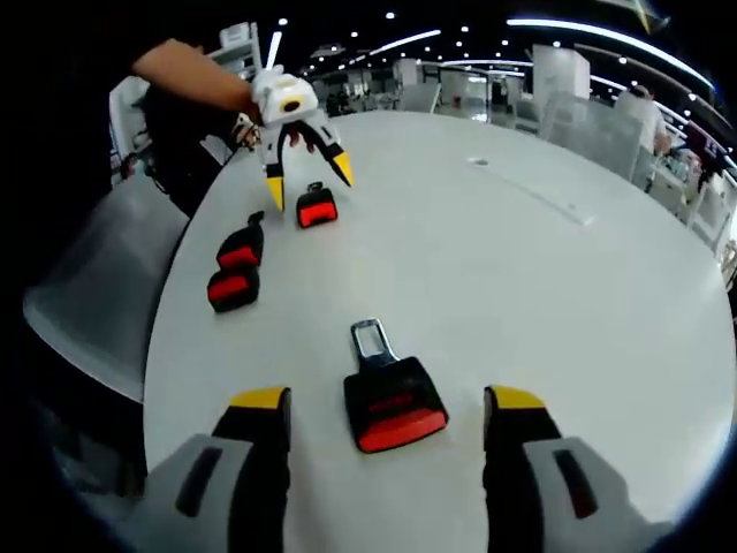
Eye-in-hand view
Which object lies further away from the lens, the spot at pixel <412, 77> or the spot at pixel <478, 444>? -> The spot at pixel <412, 77>
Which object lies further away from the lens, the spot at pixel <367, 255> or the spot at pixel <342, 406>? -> The spot at pixel <367, 255>
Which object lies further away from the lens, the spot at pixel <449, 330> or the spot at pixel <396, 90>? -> The spot at pixel <396, 90>
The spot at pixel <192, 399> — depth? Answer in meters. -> 0.141 metres
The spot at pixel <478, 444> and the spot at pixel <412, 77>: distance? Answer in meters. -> 6.397 metres
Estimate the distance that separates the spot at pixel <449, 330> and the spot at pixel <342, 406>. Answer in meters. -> 0.092 metres
